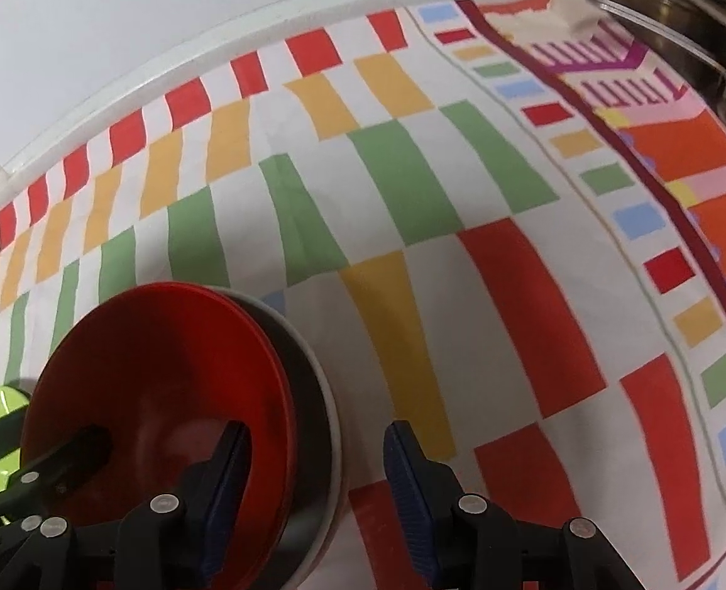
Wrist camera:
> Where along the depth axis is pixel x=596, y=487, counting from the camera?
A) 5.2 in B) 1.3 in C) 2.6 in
A) 5.2 in
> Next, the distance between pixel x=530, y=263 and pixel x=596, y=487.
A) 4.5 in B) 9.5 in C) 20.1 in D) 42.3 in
A) 4.5 in
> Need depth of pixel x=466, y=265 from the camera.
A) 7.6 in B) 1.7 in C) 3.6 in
A) 7.6 in
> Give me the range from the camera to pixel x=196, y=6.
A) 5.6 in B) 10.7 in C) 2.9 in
B) 10.7 in
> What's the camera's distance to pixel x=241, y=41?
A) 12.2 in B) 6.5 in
A) 12.2 in
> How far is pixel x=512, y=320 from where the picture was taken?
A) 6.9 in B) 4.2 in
A) 6.9 in
